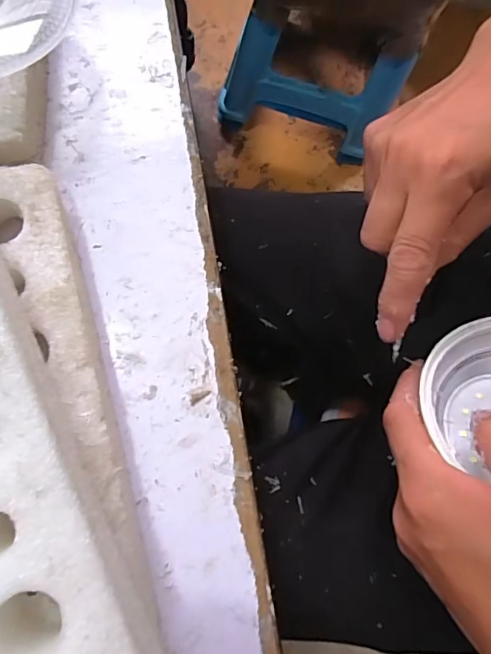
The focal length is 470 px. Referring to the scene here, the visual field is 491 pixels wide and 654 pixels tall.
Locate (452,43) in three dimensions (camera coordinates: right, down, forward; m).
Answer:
(0.569, -0.801, 1.295)

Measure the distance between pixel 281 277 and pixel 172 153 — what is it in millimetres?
145

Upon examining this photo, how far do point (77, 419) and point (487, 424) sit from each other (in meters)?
0.177

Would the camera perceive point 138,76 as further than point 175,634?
Yes

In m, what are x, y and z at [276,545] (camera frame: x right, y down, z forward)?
(0.018, 0.136, 0.319)

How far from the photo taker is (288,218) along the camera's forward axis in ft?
1.255

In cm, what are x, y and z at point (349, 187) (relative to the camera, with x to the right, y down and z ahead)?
(24.1, -34.1, 112.2)

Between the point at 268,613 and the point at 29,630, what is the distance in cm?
12.5

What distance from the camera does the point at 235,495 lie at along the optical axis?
0.257m

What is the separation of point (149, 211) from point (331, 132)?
3.174 feet

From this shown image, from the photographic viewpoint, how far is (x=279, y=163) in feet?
3.580

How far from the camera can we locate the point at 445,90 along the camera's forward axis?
22.3cm

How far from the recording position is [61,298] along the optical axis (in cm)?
22.4

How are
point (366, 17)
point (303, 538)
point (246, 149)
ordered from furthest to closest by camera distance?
point (246, 149) → point (366, 17) → point (303, 538)

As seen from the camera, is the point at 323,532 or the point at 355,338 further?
the point at 355,338

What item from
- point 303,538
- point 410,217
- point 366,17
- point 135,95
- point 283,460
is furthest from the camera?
point 366,17

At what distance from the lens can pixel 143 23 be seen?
286 mm

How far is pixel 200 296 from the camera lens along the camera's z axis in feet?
0.882

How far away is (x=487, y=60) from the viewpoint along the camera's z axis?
21.8cm

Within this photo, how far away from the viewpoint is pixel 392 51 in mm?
804

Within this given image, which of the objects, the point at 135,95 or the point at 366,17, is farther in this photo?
the point at 366,17

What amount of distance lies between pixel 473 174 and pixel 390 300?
0.214 feet

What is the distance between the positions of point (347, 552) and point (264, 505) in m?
0.058
